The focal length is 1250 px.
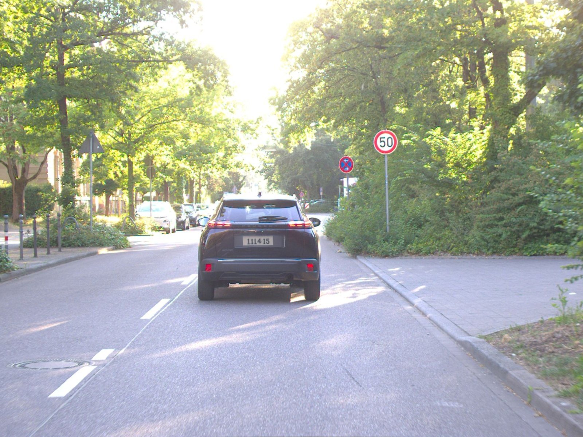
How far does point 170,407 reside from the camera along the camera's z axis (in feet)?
30.3

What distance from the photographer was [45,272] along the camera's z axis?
25.5m

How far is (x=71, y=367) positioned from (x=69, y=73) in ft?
97.2

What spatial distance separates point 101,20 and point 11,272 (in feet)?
58.3

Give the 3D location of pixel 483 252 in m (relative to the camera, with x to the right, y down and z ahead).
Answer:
(4.33, 0.75, 28.06)

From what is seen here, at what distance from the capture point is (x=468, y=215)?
29929mm

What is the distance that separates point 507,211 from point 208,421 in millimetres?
20208

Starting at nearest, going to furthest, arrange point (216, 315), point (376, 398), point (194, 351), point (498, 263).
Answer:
point (376, 398)
point (194, 351)
point (216, 315)
point (498, 263)

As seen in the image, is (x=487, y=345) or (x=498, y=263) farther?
(x=498, y=263)

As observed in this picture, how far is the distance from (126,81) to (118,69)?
17.8 inches

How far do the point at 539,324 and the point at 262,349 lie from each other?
3.10 m

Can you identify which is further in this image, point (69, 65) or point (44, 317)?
point (69, 65)

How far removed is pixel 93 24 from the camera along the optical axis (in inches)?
1432

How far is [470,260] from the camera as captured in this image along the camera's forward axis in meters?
26.2

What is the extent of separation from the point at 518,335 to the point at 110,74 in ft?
102

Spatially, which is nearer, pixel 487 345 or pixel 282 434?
pixel 282 434

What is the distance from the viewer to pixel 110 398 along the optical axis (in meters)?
9.62

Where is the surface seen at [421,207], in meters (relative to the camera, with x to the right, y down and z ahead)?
(3.32, -0.28, 32.00)

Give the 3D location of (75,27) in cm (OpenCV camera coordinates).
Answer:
(-629, -554, 3649)

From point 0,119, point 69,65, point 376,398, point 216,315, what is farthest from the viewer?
point 0,119

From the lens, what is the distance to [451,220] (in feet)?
99.4

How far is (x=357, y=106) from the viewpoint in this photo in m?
48.4

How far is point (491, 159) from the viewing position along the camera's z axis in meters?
31.0
